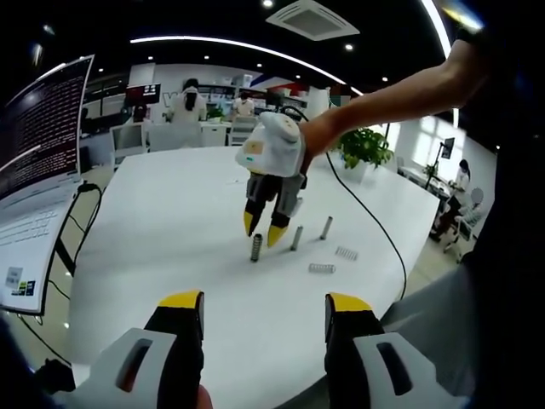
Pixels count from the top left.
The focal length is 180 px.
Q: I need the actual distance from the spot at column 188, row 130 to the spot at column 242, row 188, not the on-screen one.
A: about 98.2 centimeters
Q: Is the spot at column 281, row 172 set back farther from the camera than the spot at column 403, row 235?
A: no
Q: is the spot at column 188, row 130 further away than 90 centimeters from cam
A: yes
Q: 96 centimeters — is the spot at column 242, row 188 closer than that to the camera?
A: yes
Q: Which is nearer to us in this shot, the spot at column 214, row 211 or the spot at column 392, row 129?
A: the spot at column 214, row 211
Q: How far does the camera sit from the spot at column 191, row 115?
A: about 202.2 centimeters
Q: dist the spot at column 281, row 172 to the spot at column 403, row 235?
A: about 53.5 centimeters
